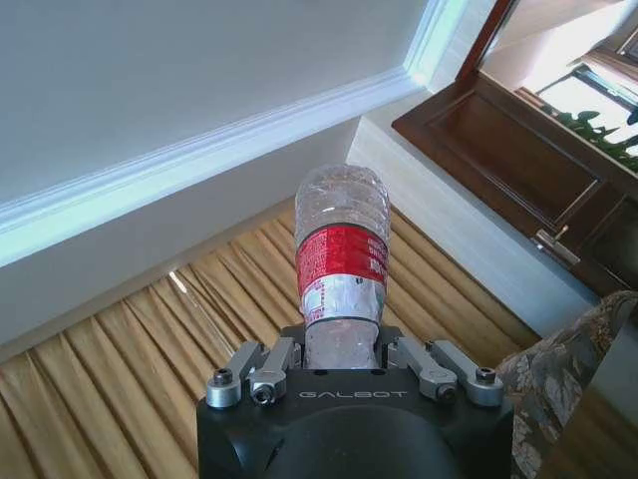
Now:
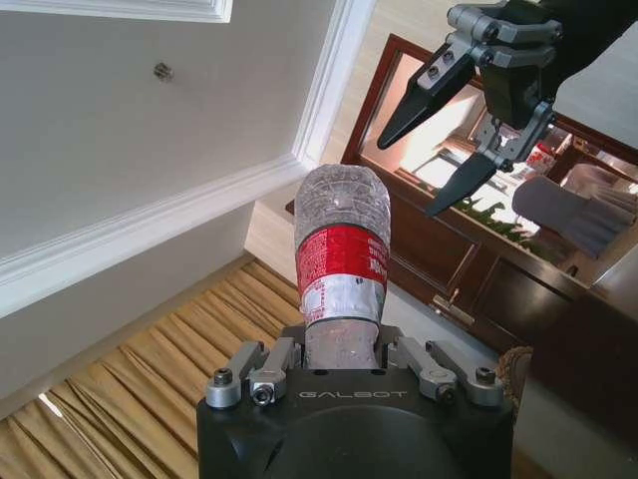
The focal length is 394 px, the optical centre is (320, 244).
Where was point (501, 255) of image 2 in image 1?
[629, 195]
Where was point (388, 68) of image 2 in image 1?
out of view
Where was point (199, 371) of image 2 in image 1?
[296, 273]
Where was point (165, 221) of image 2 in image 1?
[276, 130]
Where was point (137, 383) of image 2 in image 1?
[243, 275]
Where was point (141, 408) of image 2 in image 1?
[246, 296]
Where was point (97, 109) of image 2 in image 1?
[223, 15]
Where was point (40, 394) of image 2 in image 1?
[170, 272]
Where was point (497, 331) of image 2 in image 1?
[605, 275]
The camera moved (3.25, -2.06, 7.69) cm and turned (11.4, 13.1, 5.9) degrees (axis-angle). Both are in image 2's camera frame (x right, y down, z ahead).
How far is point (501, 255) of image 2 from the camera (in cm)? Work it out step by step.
Same point in image 1: (629, 195)
Lens distortion: small
With the camera's turn undone = (629, 195) rotated by (-11.4, -13.1, -5.9) degrees = (500, 252)
Parallax in y = 252 − 255 = -3 px, too small to triangulate
Depth by eye ≈ 245.9 cm
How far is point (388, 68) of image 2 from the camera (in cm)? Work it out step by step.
Same point in image 1: out of view, so can't triangulate
Depth by eye ≈ 249.9 cm
